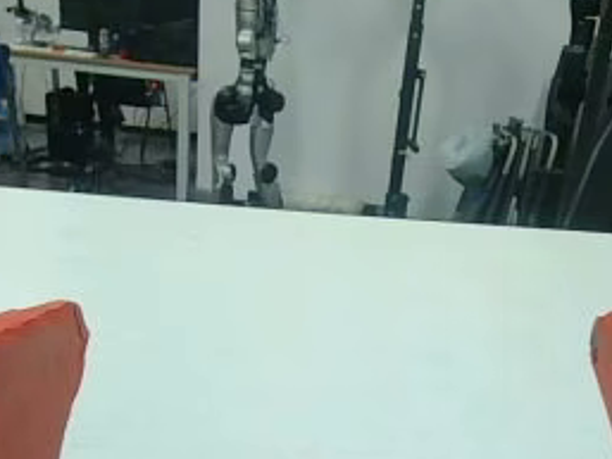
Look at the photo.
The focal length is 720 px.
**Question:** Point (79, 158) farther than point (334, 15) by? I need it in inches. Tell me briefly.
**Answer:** About 24.5 in further away.

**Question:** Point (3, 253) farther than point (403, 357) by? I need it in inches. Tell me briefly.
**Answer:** About 5.5 in further away.

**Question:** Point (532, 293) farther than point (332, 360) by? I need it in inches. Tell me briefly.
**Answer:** About 5.9 in further away.

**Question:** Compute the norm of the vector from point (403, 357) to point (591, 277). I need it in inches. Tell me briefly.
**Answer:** Best guess: 10.9 in.

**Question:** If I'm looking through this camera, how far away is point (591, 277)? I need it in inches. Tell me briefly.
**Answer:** I'd estimate 22.8 in.

